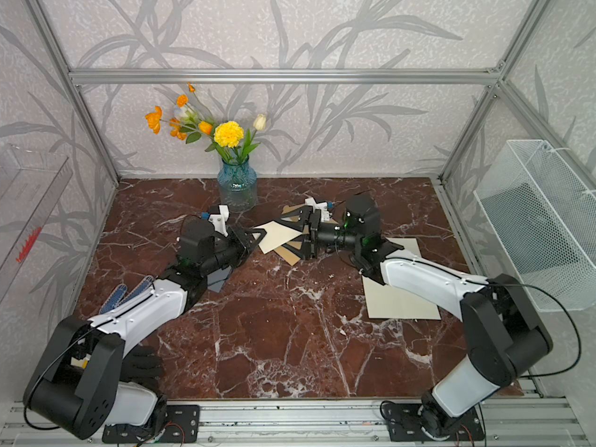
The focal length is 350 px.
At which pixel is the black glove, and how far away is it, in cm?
(142, 365), 82.2 cm
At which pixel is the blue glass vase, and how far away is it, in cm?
(237, 183), 105.4 cm
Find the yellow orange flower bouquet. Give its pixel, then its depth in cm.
(228, 138), 89.2 cm
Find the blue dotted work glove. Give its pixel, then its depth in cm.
(120, 290), 95.0 cm
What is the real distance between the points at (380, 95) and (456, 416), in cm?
82.4
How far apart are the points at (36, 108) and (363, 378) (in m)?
1.035
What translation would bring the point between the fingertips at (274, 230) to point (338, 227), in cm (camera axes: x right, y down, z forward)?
13.4, -1.0, -5.2
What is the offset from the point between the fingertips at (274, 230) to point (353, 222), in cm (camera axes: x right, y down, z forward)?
15.2, -2.3, -10.9
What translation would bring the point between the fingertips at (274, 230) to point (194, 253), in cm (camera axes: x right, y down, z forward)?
-15.4, 3.3, -14.3
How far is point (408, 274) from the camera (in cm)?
59.6
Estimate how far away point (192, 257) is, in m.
0.657
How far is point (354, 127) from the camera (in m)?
1.131
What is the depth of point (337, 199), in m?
1.169
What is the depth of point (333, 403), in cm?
78.4
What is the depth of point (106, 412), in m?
0.458
